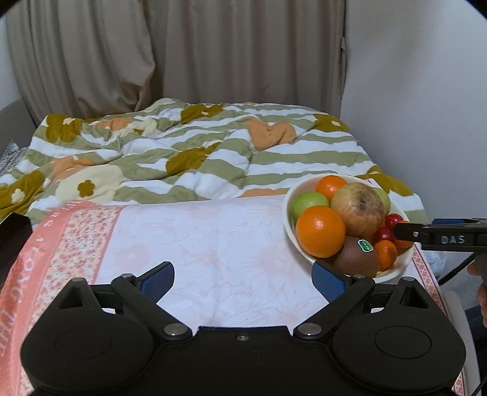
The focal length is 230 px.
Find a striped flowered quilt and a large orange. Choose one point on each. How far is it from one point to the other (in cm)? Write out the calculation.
Striped flowered quilt: at (175, 150), depth ≈ 80.0 cm
Large orange: at (320, 227), depth ≈ 23.0 cm
Offset across the image ≈ 41.5 cm
Depth offset = 80.0 - 23.0 = 57.0 cm
Distance = √(offset across the image² + depth offset²) = √(41.5² + 57.0²) = 70.5 cm
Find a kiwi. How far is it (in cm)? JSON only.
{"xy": [352, 260], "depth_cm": 23.0}
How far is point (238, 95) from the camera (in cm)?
128.3
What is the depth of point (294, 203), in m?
0.292
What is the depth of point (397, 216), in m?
0.276
